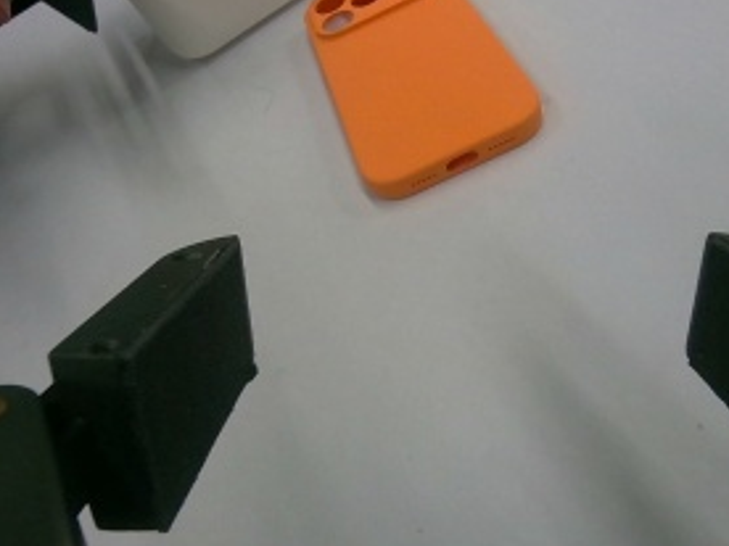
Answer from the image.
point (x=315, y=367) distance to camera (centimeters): 19.6
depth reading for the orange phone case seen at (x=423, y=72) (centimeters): 24.2
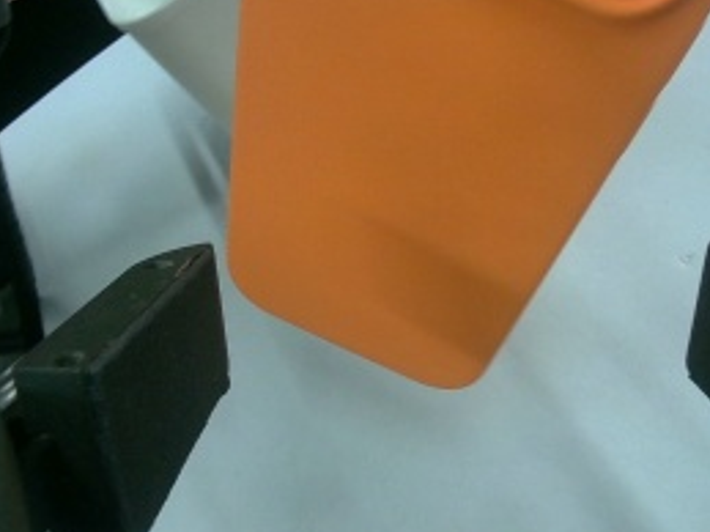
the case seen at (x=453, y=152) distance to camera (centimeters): 10.8
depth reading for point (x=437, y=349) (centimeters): 14.0
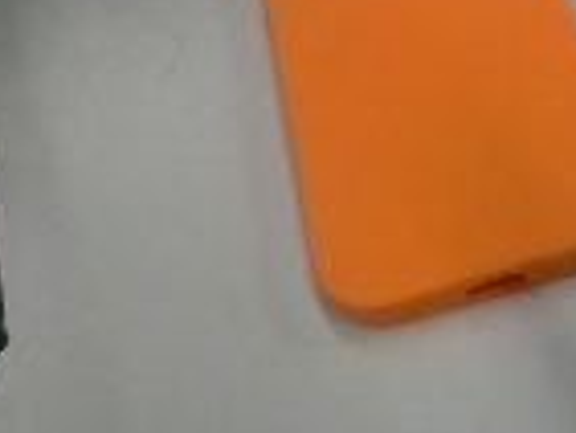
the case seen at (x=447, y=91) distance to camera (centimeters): 20.6
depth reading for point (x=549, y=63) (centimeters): 20.0
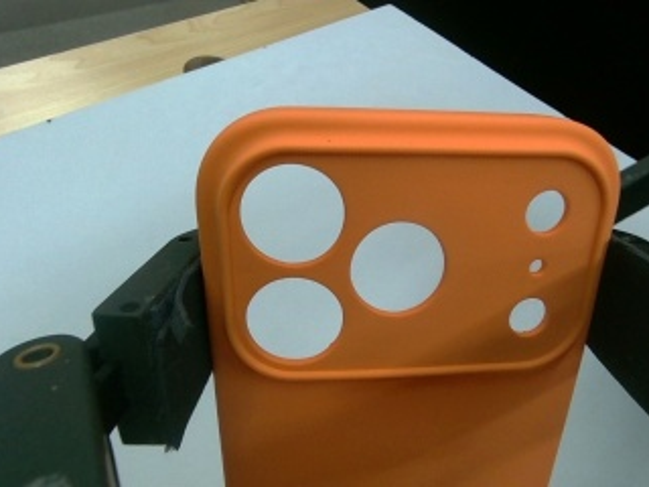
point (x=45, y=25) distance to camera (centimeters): 151.3
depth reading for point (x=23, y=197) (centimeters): 28.7
